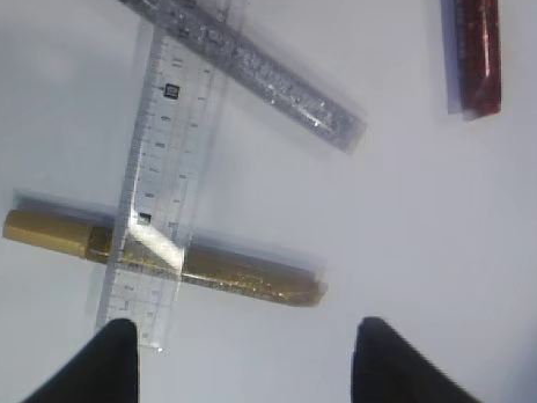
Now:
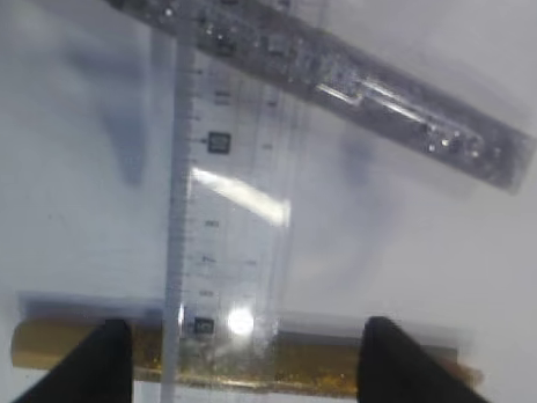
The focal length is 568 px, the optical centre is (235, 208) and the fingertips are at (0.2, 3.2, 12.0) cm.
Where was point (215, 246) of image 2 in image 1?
[159, 163]
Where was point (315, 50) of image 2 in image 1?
[235, 43]
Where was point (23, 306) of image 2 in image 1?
[17, 199]
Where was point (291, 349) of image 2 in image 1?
[198, 252]
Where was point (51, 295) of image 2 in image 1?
[37, 195]
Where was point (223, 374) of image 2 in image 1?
[152, 262]
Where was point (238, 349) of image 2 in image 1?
[164, 244]
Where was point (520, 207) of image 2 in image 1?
[351, 166]
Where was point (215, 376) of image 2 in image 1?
[146, 262]
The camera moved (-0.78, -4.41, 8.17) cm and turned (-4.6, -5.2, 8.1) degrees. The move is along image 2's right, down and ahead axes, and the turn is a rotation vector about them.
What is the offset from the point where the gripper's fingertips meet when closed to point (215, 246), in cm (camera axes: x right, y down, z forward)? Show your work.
Same point in image 1: (159, 163)
Lens distortion: small
Without the rotation = (159, 163) rotated by (4.6, 5.2, -8.1) degrees = (202, 125)
Disparity in y = 125 − 246 = -121 px
Pixels from centre = 125 − 208 = -83 px
Depth = (focal length × move down − pixels from centre × move ahead) / disparity = (568 × (-4.41) − (-83) × 8.17) / (-121) = (-2504.88 − (-678.11)) / (-121) = -1826.77 / (-121) = 15.1 cm
Right of the camera = (x − centre x) × depth / focal length = (215 − 235) × 15.1 / 568 = -0.5 cm
Down from the camera = (y − centre y) × depth / focal length = (246 − 208) × 15.1 / 568 = 1.0 cm
From the fingertips = (right, down, depth) − fingertips = (-0.5, 1.0, 15.1) − (0.2, 3.2, 12.0) = (-0.7, -2.2, 3.1) cm
Would closing now pinch that exact spot? no
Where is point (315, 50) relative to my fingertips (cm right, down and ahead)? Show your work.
Same point in image 1: (235, 43)
Lens distortion: small
Without the rotation = (235, 43) rotated by (4.6, 5.2, -8.1) degrees = (260, -10)
Disparity in y = -10 − 50 = -60 px
Pixels from centre = -10 − 208 = -218 px
Depth = (focal length × move down − pixels from centre × move ahead) / disparity = (568 × (-4.41) − (-218) × 8.17) / (-60) = (-2504.88 − (-1781.06)) / (-60) = -723.82 / (-60) = 12.1 cm
Right of the camera = (x − centre x) × depth / focal length = (315 − 235) × 12.1 / 568 = 1.7 cm
Down from the camera = (y − centre y) × depth / focal length = (50 − 208) × 12.1 / 568 = -3.4 cm
From the fingertips = (right, down, depth) − fingertips = (1.7, -3.4, 12.1) − (0.2, 3.2, 12.0) = (1.5, -6.6, 0.1) cm
Would closing now pinch that exact spot? no
